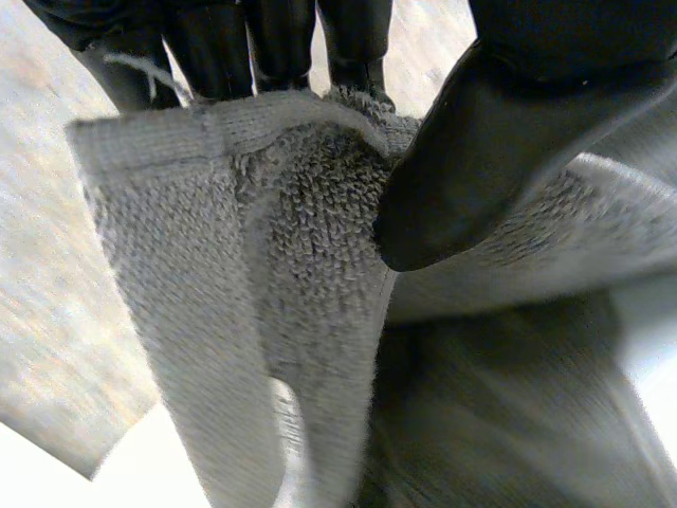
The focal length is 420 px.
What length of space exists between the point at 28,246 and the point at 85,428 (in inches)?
9.73

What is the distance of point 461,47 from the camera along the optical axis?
697mm

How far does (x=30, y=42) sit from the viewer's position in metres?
0.48

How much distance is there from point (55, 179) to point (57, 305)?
0.514 ft

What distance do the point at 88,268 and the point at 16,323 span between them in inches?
4.05

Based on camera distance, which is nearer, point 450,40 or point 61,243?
point 61,243

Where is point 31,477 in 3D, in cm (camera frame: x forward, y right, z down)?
(46.5, -34.8, 24.9)

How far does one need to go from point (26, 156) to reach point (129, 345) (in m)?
0.26

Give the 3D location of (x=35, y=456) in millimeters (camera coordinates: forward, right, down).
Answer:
(497, -367, 240)

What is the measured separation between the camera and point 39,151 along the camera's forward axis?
494mm

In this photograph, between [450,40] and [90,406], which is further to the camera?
[450,40]

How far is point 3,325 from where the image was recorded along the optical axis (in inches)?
19.64

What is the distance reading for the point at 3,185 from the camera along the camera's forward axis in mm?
485

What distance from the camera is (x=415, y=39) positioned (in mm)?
664

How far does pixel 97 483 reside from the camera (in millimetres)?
506

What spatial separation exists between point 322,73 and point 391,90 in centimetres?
11.8

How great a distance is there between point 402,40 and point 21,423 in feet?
2.48

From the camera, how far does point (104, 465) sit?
0.54 m

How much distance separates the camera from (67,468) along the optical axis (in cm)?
52.1

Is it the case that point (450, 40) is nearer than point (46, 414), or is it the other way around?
point (46, 414)

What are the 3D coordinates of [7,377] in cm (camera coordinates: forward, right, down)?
(50.6, -40.8, 14.7)
